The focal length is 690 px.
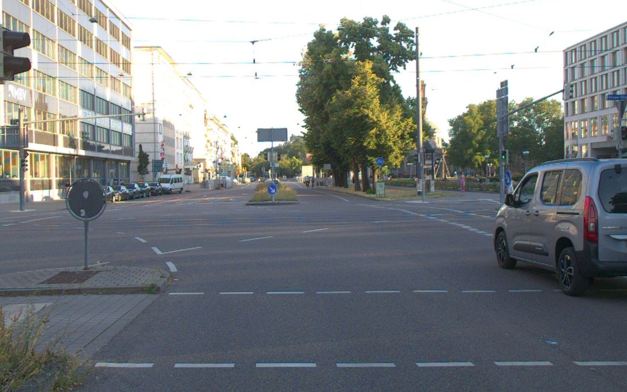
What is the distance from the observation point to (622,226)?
8.44 meters

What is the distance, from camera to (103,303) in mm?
8938

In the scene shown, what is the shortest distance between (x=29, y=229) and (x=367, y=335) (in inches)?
746

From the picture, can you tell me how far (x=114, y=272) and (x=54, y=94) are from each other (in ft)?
193

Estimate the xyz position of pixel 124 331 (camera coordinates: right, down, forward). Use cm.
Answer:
(-196, 135, 720)

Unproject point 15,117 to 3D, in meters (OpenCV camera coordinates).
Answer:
(-23.95, -6.01, 55.07)

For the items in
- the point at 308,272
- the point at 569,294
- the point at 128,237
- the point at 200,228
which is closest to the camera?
the point at 569,294

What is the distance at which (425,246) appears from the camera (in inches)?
631

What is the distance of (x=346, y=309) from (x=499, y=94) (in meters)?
38.6

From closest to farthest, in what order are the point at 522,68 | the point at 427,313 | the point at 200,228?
the point at 427,313 < the point at 200,228 < the point at 522,68

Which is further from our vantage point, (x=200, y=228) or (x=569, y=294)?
(x=200, y=228)

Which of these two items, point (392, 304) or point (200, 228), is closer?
point (392, 304)

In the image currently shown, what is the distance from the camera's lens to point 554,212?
10422mm

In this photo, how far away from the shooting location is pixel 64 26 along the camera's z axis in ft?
222

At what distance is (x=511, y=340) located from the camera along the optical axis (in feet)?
22.5

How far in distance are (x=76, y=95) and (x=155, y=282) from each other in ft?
220

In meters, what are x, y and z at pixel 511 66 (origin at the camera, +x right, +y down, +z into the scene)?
(7.52, -4.70, 26.45)

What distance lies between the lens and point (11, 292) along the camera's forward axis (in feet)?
31.3

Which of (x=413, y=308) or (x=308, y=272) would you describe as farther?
(x=308, y=272)

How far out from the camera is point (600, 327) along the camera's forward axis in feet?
25.0

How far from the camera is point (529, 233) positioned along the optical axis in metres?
11.5

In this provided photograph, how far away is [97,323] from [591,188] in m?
6.57

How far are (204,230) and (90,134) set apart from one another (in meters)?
61.4
